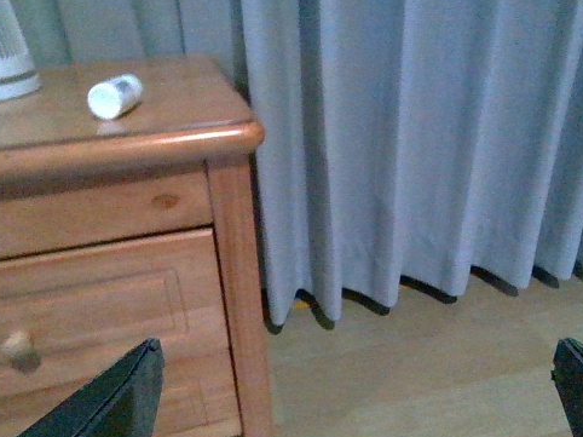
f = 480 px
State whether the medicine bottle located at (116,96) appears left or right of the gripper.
left

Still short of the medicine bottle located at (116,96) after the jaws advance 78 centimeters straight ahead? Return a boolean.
false

